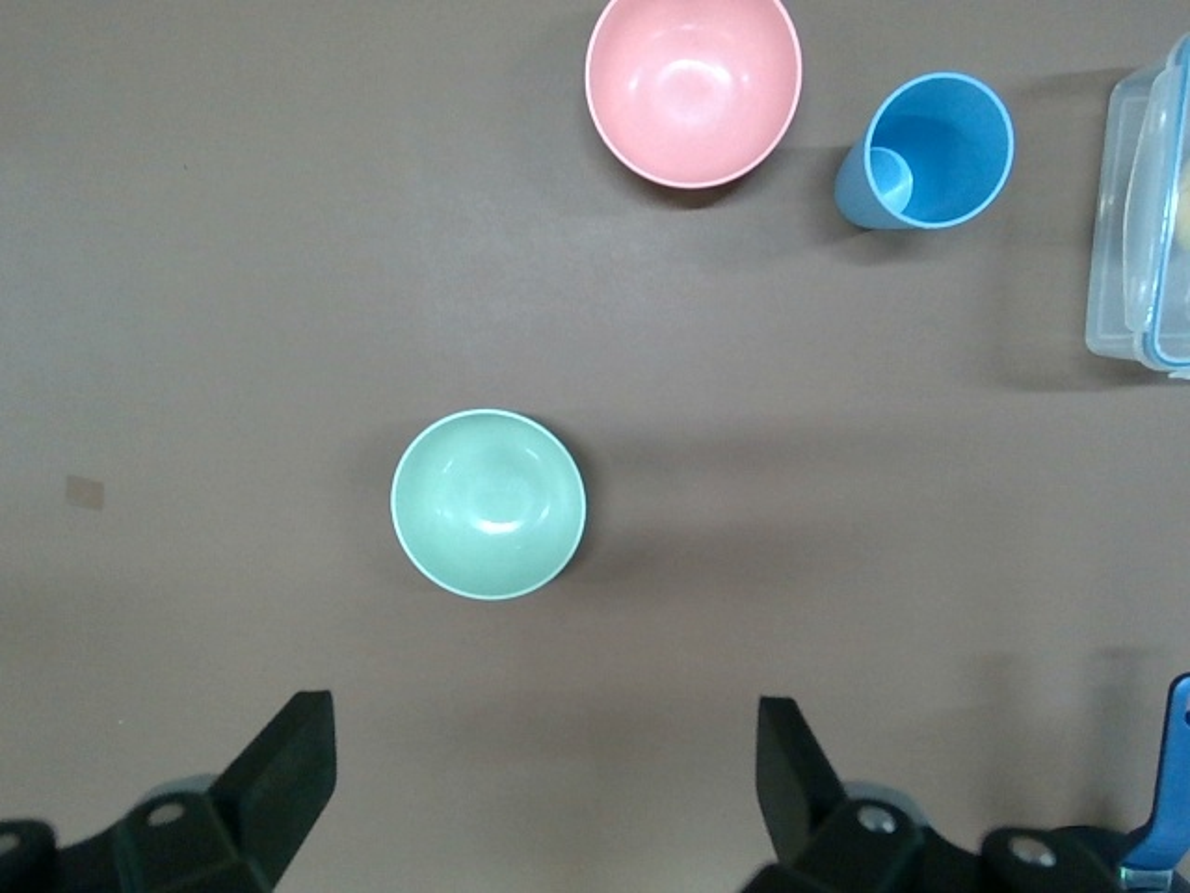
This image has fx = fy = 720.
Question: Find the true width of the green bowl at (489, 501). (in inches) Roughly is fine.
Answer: about 5 in

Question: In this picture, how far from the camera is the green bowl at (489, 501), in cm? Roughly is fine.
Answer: about 54 cm

